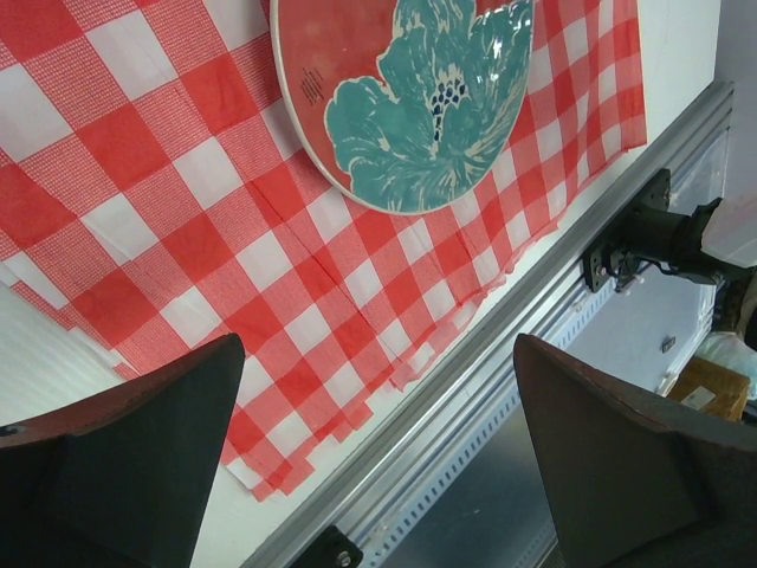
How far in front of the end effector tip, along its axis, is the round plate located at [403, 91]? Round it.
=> 22 centimetres
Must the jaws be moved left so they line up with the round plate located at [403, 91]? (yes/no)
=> no
